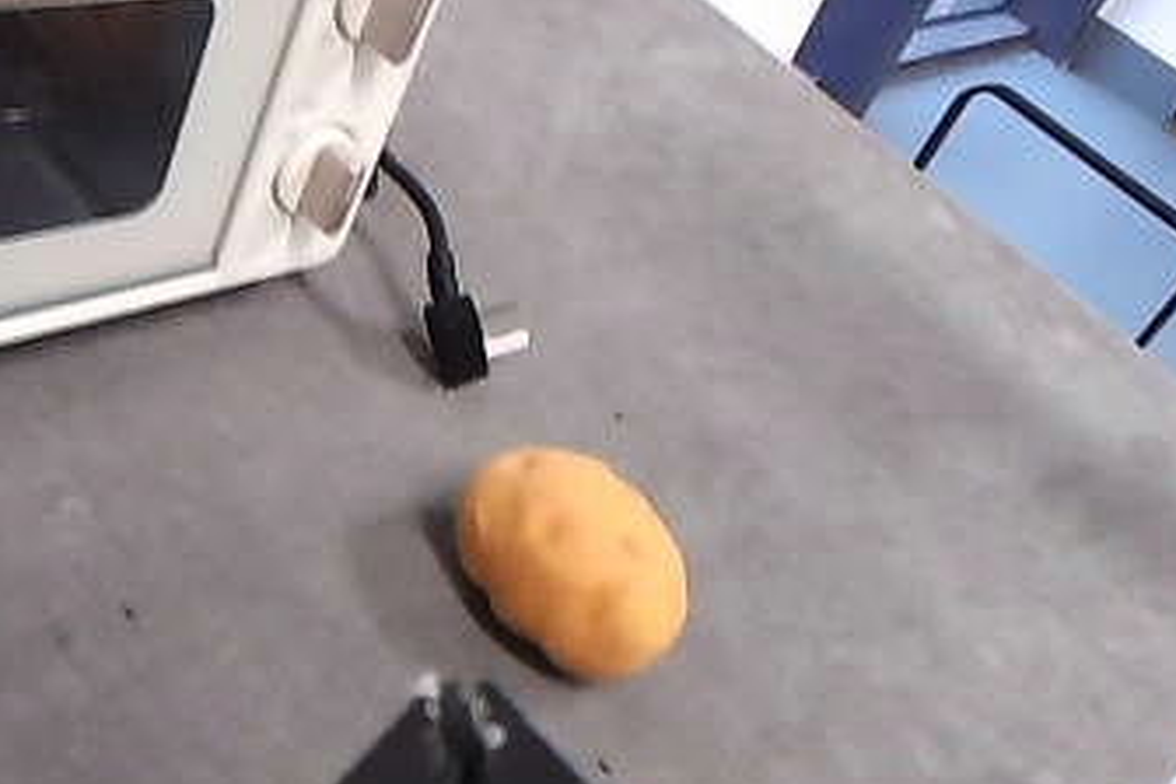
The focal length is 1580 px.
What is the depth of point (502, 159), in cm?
79.0
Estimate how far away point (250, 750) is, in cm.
48.6
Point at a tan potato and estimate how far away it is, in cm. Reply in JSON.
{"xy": [568, 554], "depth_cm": 52.7}
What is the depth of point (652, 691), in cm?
56.7
